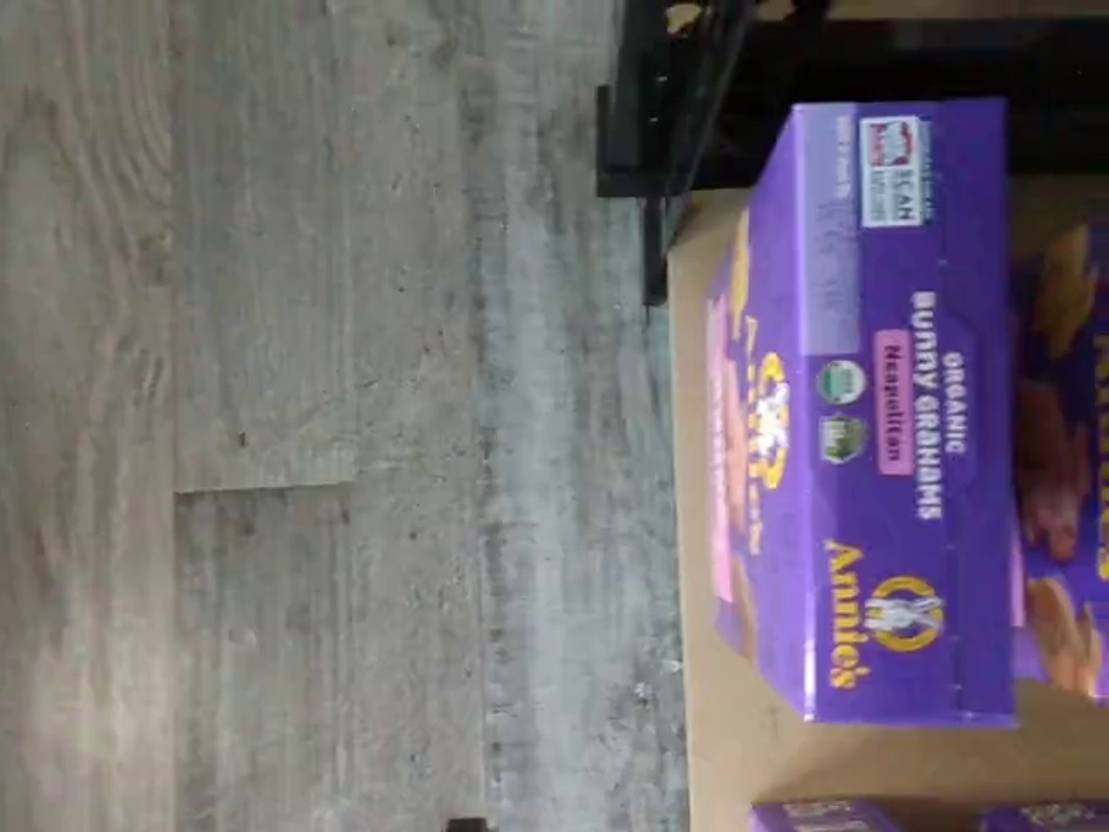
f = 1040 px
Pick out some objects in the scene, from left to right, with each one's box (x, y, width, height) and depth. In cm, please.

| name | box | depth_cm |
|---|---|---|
| purple cracker box | [707, 99, 308, 626] | 22.9 |
| purple cracker box | [1014, 224, 95, 478] | 31.5 |

